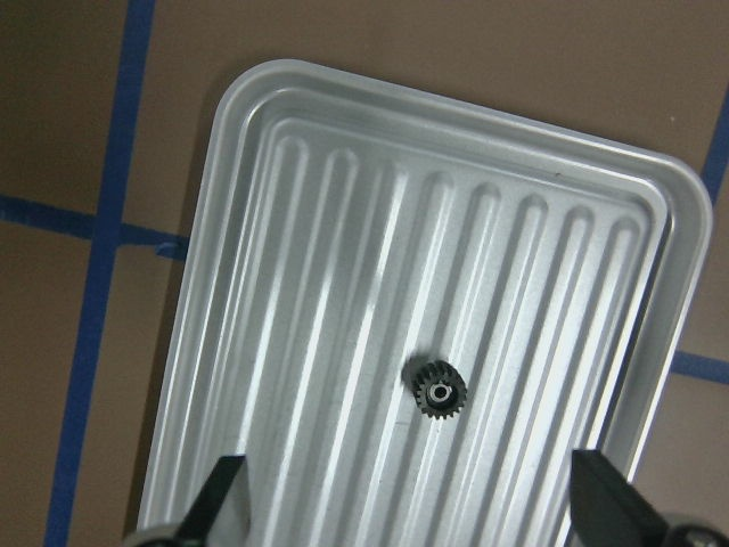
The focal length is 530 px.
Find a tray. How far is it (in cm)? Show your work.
Position in the image: (385, 225)
Endpoints: (183, 286), (663, 380)
Size in the image = √((663 - 183)² + (380 - 286)²) = 489 px
Actual size ≈ 20.0 cm
Depth = focal length · actual size / size in the image = 530 · 20.0 / 489 = 21.7 cm
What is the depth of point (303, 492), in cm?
23.3
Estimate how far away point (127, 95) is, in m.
0.205
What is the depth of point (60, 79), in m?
0.203
